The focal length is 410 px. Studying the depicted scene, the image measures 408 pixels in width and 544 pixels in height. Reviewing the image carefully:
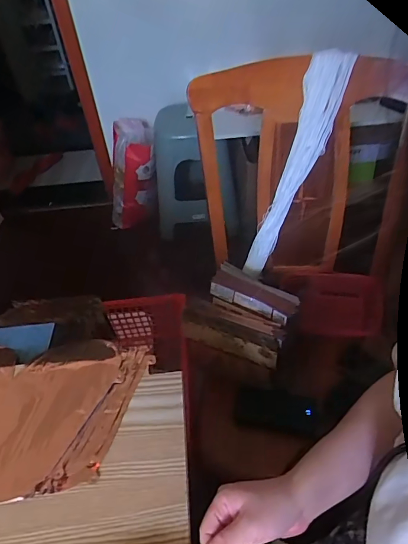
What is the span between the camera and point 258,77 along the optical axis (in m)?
0.851

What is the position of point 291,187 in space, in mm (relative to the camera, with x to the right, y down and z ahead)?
(197, -191, 939)

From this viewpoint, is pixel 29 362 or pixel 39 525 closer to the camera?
pixel 39 525

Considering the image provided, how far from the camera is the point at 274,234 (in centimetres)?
98.6

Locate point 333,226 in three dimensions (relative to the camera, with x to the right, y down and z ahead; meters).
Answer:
(0.326, -0.115, 1.043)

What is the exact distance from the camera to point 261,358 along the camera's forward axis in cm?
80.2

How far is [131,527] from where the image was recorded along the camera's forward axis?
1.328ft

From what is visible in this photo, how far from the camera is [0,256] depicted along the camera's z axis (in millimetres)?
2226

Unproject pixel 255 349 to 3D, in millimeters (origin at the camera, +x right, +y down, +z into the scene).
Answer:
(98, 149, 797)

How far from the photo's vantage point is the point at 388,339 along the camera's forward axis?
1014mm

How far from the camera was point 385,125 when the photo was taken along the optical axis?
77.37 inches

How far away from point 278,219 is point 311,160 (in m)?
0.151

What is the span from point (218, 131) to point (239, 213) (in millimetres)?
451

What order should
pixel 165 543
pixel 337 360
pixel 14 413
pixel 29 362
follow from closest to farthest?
pixel 165 543 → pixel 14 413 → pixel 29 362 → pixel 337 360

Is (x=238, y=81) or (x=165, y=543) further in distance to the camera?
(x=238, y=81)

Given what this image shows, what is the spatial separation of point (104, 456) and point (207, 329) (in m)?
0.393

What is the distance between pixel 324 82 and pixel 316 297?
50.2 cm

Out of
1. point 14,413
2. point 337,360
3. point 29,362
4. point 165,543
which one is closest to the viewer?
point 165,543

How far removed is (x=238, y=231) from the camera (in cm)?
211.0

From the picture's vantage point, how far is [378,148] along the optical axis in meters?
2.360

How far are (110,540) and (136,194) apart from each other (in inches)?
75.89

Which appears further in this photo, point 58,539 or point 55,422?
point 55,422

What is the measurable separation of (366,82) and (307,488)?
0.771 metres
